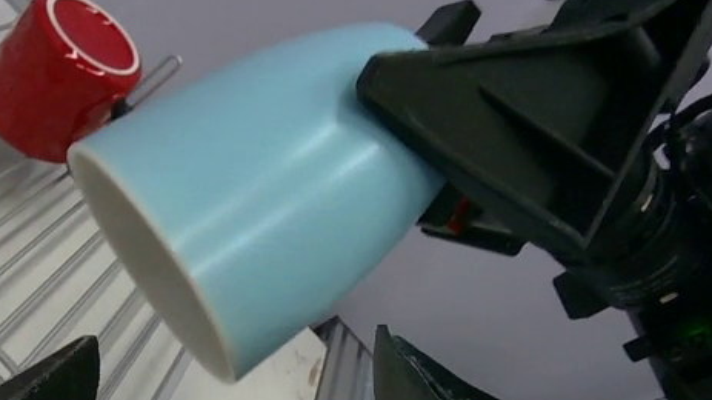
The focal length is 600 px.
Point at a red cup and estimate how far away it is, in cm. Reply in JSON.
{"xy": [59, 68], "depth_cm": 37.4}
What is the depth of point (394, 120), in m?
0.15
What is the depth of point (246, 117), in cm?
14.8
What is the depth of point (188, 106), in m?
0.15
